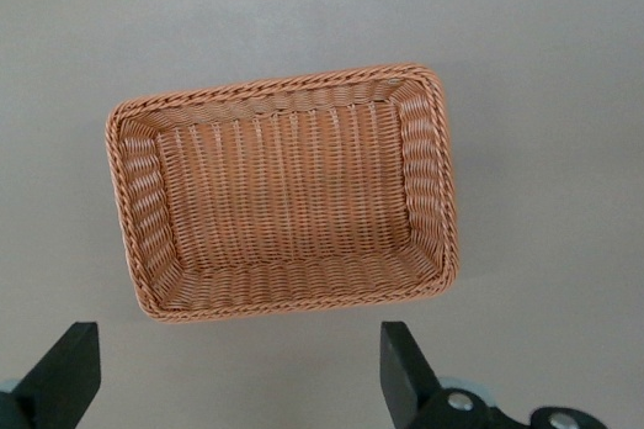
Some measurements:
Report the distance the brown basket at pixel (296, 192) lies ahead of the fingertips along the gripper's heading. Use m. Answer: 0.38
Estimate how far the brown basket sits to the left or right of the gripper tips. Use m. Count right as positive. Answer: 0.04
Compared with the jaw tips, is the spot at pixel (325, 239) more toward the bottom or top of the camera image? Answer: top
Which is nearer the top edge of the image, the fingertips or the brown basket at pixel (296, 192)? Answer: the brown basket at pixel (296, 192)
